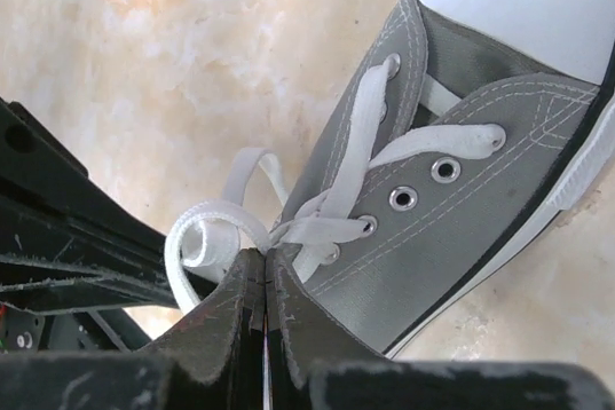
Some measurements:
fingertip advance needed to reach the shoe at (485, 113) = 1.4in
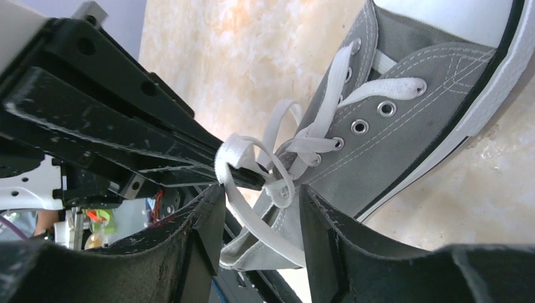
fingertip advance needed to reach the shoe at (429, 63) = 1.3in
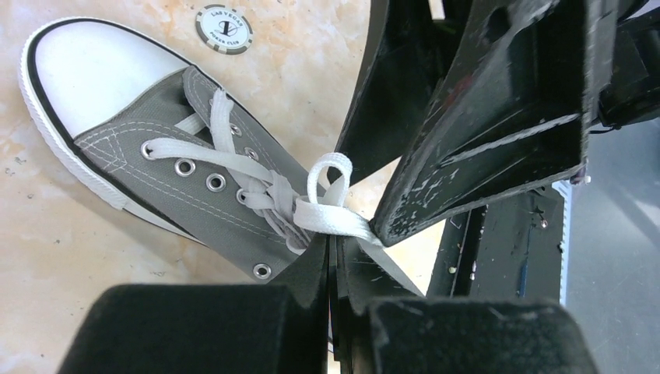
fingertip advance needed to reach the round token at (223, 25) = 6.4in
